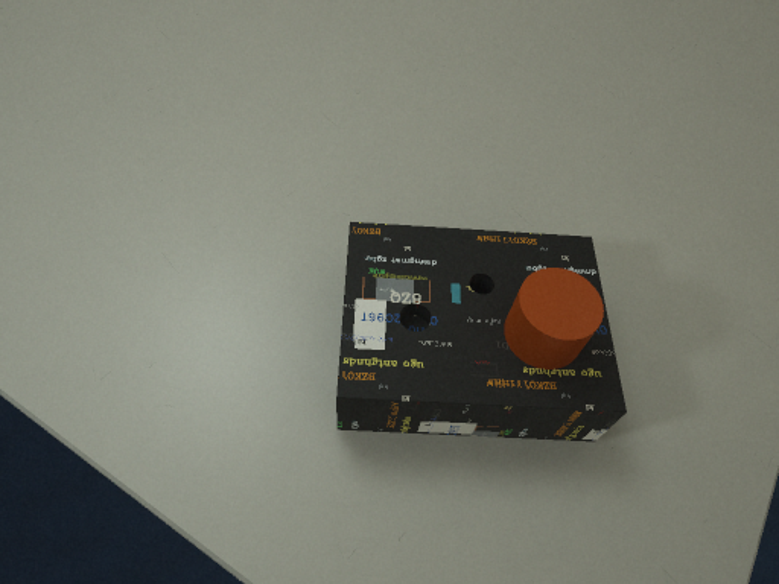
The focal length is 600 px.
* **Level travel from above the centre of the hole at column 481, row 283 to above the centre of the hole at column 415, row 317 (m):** 0.044
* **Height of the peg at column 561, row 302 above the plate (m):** 0.032
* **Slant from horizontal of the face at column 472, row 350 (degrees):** 0
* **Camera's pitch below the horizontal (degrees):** 57
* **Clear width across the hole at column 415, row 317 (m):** 0.017
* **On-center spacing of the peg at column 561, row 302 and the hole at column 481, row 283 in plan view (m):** 0.043
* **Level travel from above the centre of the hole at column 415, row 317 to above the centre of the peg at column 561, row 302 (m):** 0.068
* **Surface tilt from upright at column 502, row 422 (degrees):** 0
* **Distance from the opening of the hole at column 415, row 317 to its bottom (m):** 0.012
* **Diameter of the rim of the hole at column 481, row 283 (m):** 0.014
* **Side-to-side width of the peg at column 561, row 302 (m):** 0.042
